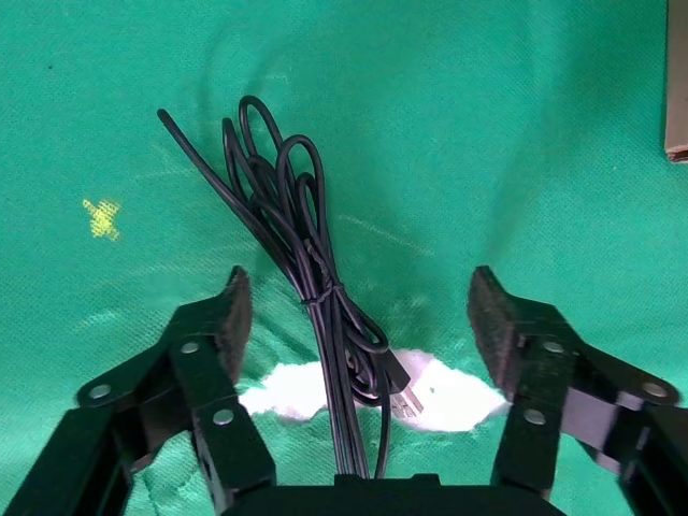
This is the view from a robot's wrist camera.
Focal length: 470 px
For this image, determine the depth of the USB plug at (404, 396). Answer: 183 millimetres
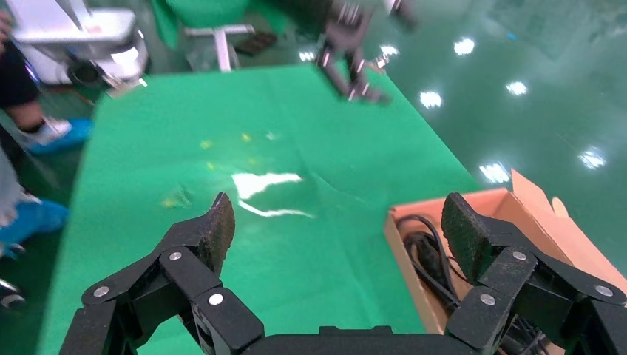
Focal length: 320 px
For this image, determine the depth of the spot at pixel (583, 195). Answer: 1431 millimetres
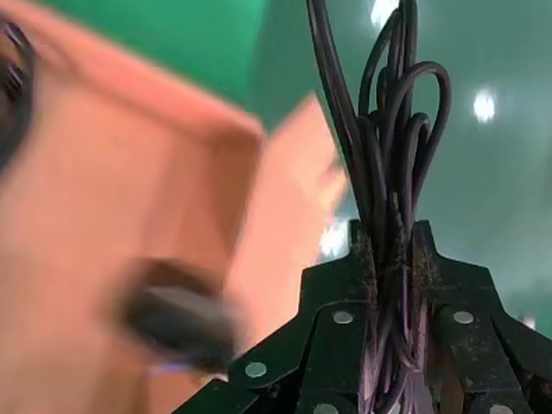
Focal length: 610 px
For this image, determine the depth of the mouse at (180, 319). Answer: 376 millimetres
